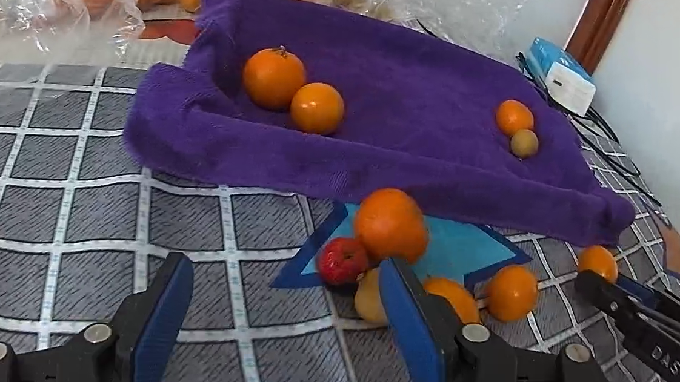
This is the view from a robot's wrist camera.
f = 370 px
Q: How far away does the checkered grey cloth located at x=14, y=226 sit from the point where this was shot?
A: 145 mm
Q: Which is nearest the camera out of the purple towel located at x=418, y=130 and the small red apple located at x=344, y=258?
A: the small red apple
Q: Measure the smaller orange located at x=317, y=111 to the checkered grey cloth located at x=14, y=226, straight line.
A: 181 mm
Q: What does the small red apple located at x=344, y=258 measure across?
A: 23 mm
